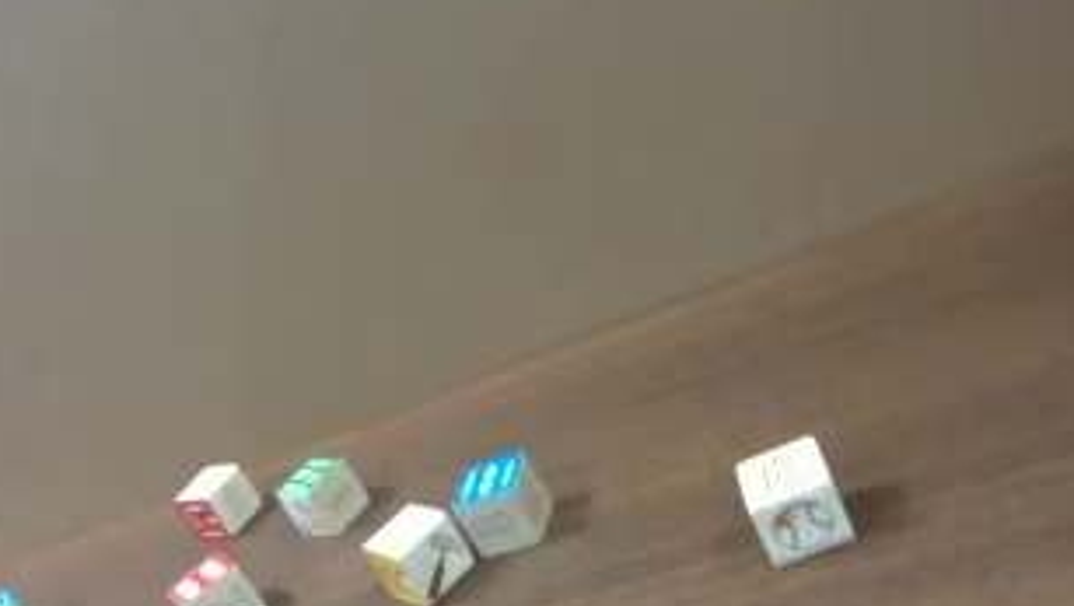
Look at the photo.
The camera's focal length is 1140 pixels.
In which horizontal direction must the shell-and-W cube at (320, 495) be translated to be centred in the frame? Right.
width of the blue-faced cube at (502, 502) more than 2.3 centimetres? Yes.
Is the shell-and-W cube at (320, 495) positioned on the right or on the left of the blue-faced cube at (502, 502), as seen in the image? Left.
